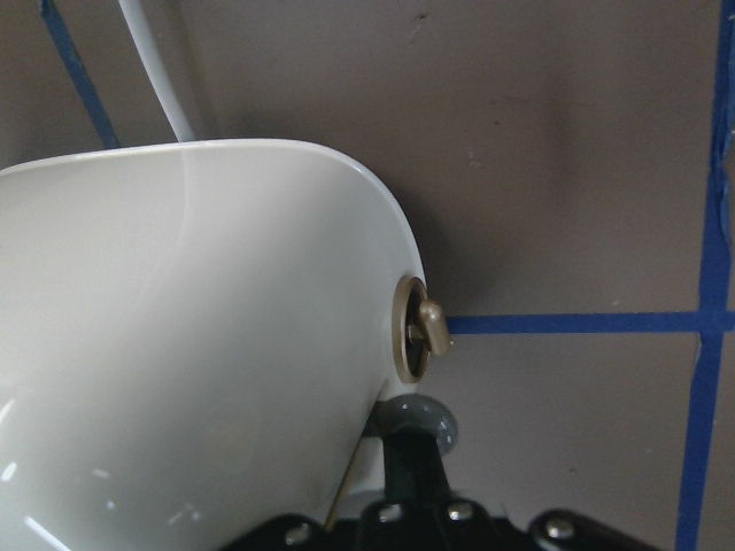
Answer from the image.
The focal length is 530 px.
[INFO] brass dial pixel: <415, 331>
[INFO] measured depth of the spot at <185, 269> (centimeters): 13
[INFO] nearer item, the spot at <450, 233> vs the spot at <223, 273>: spot at <223, 273>
